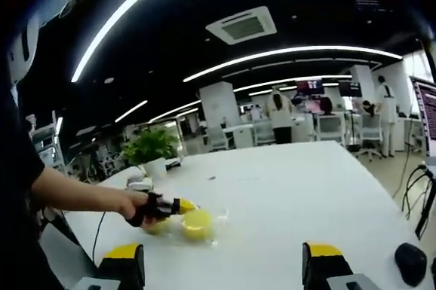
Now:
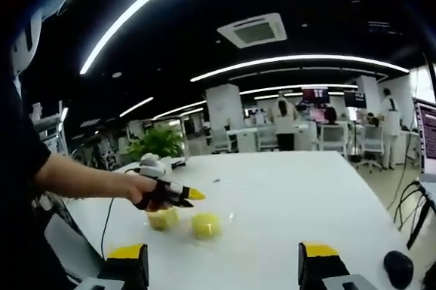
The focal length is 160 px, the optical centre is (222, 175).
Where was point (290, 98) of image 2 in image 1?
[284, 92]
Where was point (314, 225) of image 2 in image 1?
[318, 219]
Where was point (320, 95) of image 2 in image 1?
[314, 86]
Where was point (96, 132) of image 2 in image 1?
[94, 139]
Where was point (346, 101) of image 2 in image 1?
[341, 91]
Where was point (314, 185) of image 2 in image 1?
[314, 176]
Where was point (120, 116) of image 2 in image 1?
[115, 121]
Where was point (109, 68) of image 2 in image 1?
[100, 74]
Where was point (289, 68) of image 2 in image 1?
[281, 62]
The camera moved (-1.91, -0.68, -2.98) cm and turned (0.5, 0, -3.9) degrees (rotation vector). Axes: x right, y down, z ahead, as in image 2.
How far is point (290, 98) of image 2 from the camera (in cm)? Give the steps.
In image 1: (284, 92)
Lens distortion: too large to triangulate
Depth ~ 512.6 cm
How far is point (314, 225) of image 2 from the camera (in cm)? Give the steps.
In image 1: (318, 219)
Lens distortion: too large to triangulate
Depth ~ 34.5 cm
